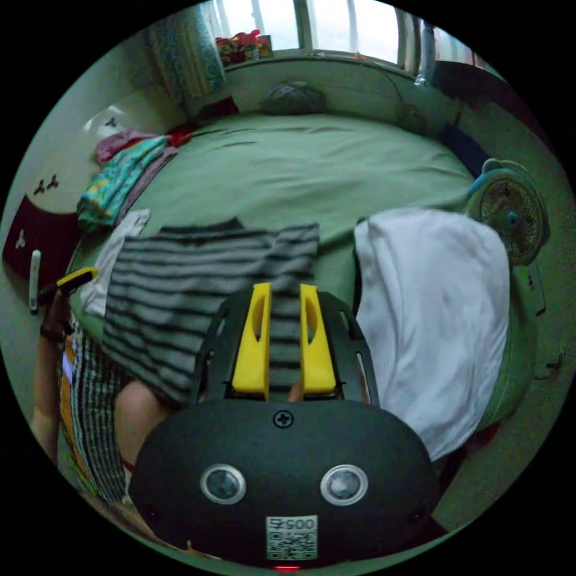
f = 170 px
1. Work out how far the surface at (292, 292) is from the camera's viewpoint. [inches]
12 in
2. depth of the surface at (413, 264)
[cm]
16 cm
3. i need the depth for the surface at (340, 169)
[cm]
43 cm
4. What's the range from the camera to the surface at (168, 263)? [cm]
35 cm
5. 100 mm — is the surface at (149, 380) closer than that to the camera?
No
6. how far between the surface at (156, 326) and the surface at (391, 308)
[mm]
438 mm
